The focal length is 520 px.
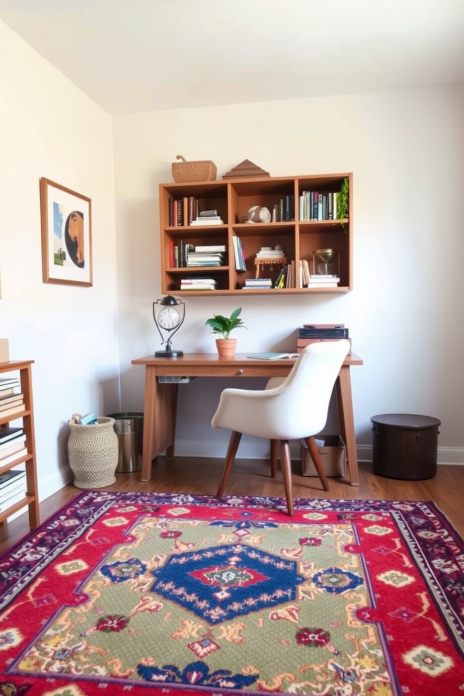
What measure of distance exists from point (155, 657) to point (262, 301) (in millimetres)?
2549

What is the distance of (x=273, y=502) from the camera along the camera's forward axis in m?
2.77

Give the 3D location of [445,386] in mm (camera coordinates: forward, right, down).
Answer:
(3521, 1448, 263)

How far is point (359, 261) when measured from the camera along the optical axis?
3.55 metres

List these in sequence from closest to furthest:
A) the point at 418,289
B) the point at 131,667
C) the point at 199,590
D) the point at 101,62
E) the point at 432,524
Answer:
the point at 131,667 < the point at 199,590 < the point at 432,524 < the point at 101,62 < the point at 418,289

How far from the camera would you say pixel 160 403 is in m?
3.35

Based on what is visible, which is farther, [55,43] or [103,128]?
[103,128]

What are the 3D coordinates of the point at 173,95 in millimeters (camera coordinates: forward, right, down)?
(3462, -392, -1687)

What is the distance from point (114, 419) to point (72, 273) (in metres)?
1.02

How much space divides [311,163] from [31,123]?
180 centimetres

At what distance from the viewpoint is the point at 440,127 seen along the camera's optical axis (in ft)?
11.3

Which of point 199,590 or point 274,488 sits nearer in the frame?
point 199,590

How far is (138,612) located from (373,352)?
2.43m

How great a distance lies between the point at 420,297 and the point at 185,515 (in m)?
2.14

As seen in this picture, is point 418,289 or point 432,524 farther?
point 418,289

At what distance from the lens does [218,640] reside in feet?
5.12

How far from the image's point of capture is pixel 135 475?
3.32m

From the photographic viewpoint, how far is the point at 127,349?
385 cm

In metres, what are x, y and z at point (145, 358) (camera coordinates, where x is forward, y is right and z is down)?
(3.24, -0.55, 0.07)

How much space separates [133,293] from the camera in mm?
3831

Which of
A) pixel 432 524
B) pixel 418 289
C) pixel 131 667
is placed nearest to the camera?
pixel 131 667

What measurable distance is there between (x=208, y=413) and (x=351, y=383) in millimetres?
1060

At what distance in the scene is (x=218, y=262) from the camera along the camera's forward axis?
3434mm
